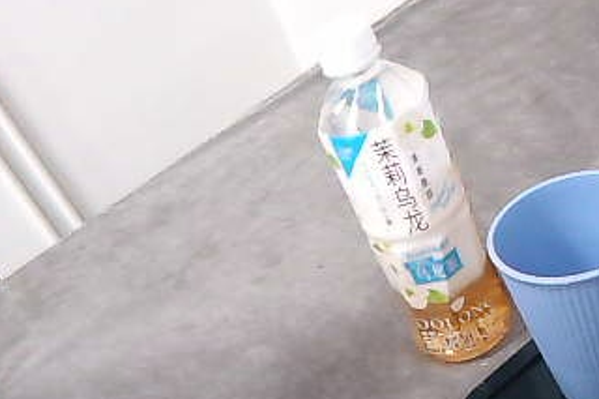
true width of the bottle ... 5.7 cm.
point-to-point distance the blue cup near column 575, row 246–the bottle near column 380, row 130 ... 12.0 cm.
